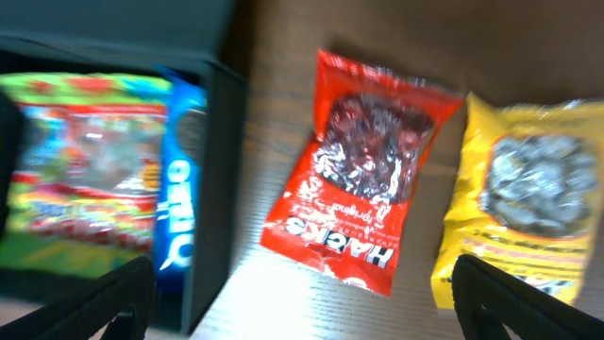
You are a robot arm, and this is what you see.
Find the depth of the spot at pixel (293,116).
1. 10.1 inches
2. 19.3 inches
1
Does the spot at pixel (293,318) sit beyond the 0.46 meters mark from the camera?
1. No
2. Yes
1
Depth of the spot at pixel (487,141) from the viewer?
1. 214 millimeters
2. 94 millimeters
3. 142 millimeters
1
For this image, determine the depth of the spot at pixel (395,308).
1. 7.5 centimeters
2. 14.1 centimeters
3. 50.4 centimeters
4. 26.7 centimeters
4
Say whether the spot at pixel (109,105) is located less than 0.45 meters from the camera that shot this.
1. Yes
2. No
1
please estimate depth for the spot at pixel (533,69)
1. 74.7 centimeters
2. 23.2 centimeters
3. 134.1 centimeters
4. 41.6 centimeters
2
